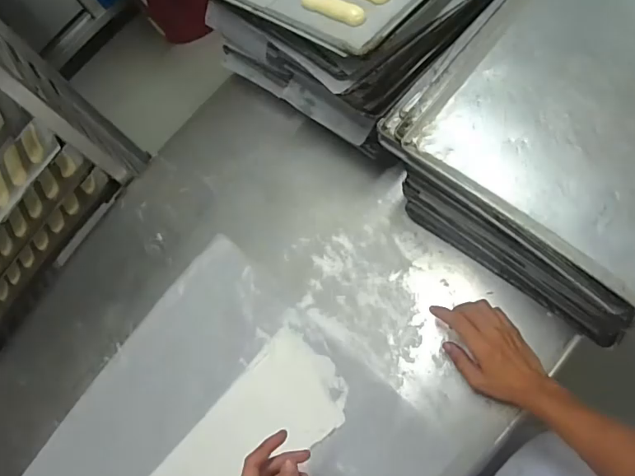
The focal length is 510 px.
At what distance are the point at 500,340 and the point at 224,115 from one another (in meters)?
0.562

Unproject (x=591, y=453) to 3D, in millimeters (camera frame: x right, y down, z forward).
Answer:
(262, 207, 402)

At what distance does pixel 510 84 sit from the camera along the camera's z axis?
1.676 feet

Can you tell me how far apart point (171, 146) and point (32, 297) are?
1.218 ft

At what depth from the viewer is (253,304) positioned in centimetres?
68.0

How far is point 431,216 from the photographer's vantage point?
621mm

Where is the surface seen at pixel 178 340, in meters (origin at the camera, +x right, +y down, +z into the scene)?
(-0.197, 0.143, 0.684)

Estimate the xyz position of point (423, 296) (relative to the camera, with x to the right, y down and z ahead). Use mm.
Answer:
(134, 73, 624)

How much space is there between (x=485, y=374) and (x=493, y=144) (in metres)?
0.252

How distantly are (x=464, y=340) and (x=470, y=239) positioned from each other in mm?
125

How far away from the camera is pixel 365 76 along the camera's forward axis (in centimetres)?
55.6

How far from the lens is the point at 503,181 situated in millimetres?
474

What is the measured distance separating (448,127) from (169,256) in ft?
1.493

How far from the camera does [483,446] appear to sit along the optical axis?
532 mm

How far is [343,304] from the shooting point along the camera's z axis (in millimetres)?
645

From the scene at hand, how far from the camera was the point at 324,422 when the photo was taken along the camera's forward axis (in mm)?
585

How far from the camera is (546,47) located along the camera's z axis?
51.6 cm
